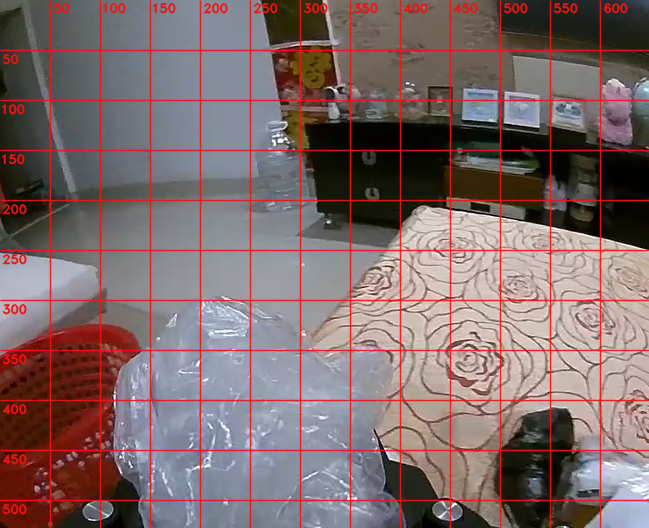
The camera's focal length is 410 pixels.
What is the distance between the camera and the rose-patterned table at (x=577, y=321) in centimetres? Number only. 37
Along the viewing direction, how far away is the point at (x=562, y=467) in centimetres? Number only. 20
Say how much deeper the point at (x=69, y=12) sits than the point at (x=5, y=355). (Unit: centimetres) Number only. 201
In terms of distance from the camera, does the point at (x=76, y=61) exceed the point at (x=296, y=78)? Yes.
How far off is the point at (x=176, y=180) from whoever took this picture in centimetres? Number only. 265
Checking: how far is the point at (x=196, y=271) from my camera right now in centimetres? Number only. 151
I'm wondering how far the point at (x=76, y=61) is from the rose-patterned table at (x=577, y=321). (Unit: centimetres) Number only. 350
